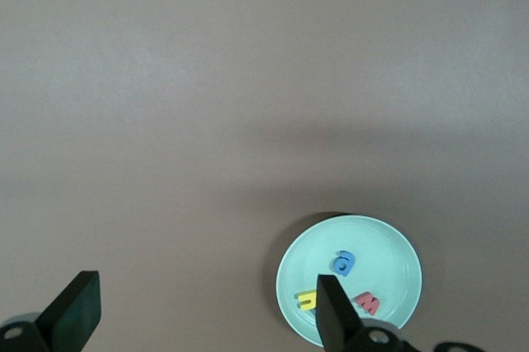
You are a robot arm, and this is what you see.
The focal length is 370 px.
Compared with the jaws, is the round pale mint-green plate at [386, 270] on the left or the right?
right
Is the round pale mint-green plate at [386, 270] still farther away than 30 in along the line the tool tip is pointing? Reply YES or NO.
NO
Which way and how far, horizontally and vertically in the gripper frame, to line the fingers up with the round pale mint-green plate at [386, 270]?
right 9.0 in and down 5.3 in
